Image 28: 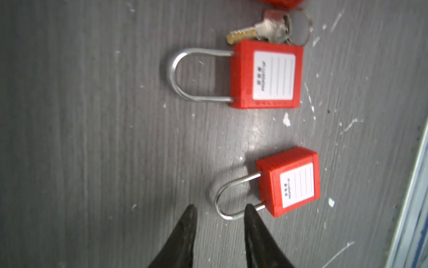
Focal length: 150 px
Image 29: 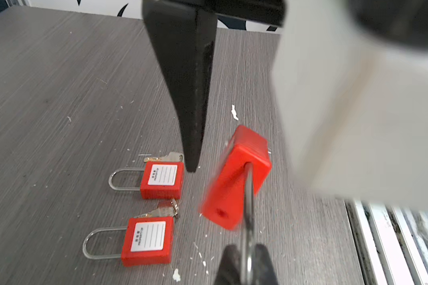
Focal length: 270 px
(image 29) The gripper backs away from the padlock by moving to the right.
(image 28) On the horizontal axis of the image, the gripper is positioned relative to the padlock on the left.
